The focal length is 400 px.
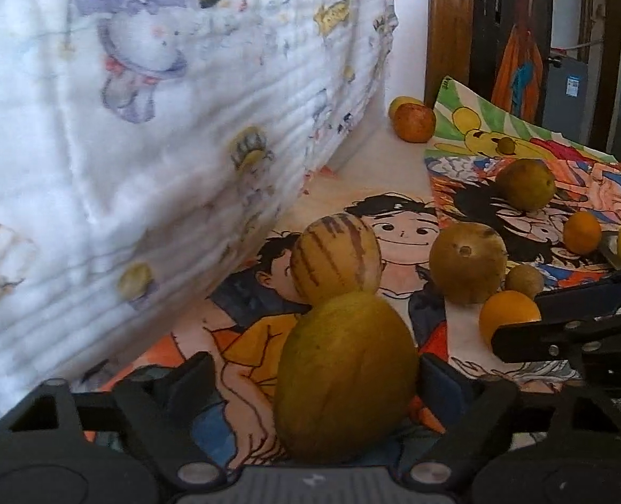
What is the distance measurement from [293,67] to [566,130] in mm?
2025

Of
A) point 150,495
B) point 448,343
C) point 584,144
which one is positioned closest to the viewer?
point 150,495

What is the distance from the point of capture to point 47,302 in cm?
8.9

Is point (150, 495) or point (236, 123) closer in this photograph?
point (150, 495)

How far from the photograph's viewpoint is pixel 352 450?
0.405ft

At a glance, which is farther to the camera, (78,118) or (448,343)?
(448,343)

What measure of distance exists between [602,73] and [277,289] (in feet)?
8.461

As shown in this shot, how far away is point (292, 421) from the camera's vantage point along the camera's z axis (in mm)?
119

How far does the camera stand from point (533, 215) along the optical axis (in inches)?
13.88

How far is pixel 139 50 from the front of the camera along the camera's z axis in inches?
3.96

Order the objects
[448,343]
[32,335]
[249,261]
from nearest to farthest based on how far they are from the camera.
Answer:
[32,335], [448,343], [249,261]

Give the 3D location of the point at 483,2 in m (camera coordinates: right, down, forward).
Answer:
(0.381, -0.559, 0.692)

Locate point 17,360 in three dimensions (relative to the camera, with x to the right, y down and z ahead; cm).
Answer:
(-7.9, 2.9, 8.2)

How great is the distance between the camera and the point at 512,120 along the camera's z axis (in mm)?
612

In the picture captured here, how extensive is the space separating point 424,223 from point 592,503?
0.297 meters

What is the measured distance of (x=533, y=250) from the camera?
28.9 centimetres

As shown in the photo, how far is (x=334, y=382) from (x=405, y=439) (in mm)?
56

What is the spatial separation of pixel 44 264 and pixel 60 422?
0.135 ft

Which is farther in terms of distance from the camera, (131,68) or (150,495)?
(131,68)

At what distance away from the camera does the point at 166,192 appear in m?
0.125

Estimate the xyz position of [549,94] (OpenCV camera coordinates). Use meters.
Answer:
(1.160, -0.776, 1.567)

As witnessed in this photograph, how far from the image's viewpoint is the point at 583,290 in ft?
0.551

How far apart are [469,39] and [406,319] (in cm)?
56.3
